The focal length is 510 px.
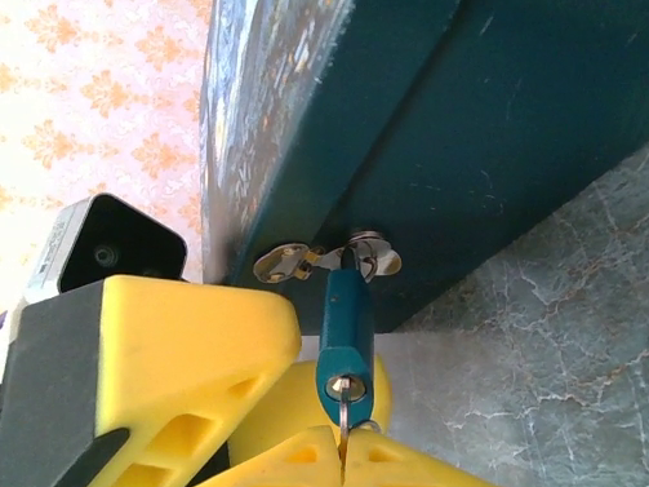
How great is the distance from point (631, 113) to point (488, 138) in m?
0.027

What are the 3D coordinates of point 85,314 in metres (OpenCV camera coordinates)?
(-0.048, 0.014, 0.102)

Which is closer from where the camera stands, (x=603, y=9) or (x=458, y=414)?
(x=603, y=9)

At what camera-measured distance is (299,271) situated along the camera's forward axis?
0.415 feet

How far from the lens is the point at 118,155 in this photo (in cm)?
66.4

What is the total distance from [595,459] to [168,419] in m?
0.094

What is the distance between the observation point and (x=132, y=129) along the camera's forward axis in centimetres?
67.0

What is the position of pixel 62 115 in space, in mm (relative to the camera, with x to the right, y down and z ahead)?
(-326, -158, 645)

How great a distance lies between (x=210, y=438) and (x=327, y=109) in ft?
0.216

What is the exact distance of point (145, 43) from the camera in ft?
2.225

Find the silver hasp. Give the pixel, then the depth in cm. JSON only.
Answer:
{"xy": [289, 261], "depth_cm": 11.8}

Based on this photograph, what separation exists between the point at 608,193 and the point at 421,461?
76mm

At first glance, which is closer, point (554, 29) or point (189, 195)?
point (554, 29)

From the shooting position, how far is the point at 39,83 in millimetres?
638

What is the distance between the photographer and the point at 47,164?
63.8 cm

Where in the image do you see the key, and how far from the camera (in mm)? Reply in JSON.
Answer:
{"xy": [349, 407], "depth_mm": 99}

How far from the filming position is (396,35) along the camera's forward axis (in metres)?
0.067

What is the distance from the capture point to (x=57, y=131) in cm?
64.3

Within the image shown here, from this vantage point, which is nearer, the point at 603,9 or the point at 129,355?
the point at 603,9
